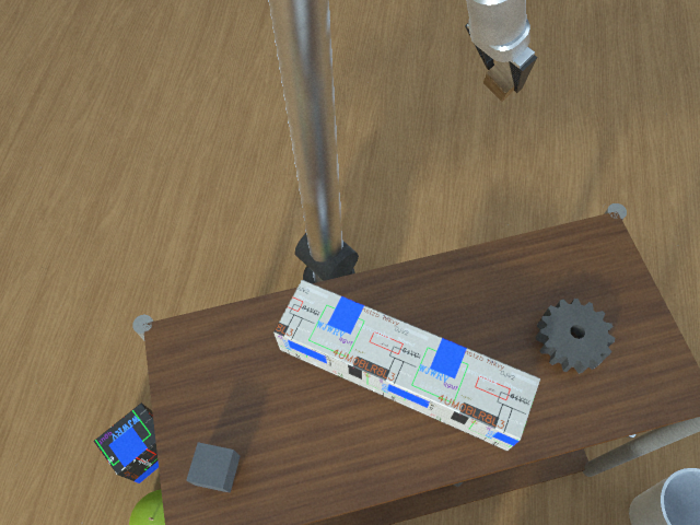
Would you say the spot at (x=276, y=156) is behind the spot at (x=308, y=277), depth-wise, from the camera's view? Format: JSON

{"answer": true}

Give me the range from the camera to the spot at (x=533, y=37). Measure in cm. Format: JSON

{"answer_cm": 102.6}

What's the z-distance of the box seen at (x=131, y=444) from the camera? Measure in cm. Format: JSON

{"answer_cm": 67.0}

For this photo, is the spot at (x=498, y=43) or the cube seen at (x=500, y=80) closer to the camera? Format: JSON

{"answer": "spot at (x=498, y=43)"}

What distance separates the gear seen at (x=569, y=346) from the camera? Measure in cm. Format: JSON

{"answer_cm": 46.2}

Depth to the spot at (x=410, y=420), please. Measure in cm. Format: JSON

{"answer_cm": 45.6}

At what distance from the camera does the spot at (x=448, y=360) appear? Measure in cm. Format: JSON

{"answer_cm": 43.2}

The spot at (x=633, y=375) — depth? Measure in cm. Format: JSON

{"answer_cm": 46.7}

